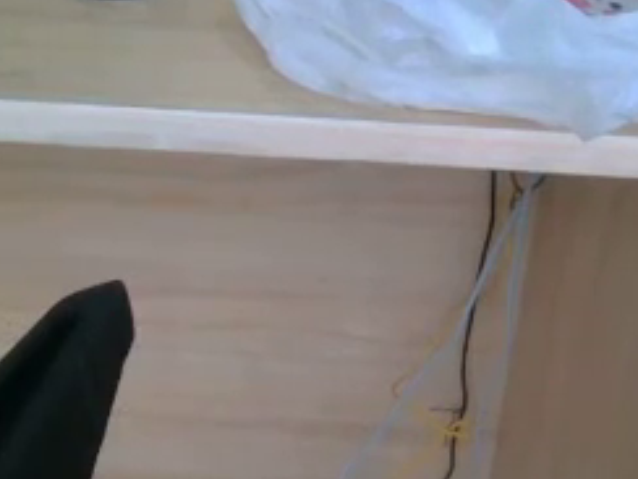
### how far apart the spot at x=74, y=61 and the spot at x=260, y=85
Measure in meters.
approx 0.089m

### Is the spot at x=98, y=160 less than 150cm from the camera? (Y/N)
Y.

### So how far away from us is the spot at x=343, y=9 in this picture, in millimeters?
The depth is 344mm.

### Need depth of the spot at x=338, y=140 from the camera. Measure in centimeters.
36.3cm from the camera.

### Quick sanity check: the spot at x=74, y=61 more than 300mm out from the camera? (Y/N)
Y.

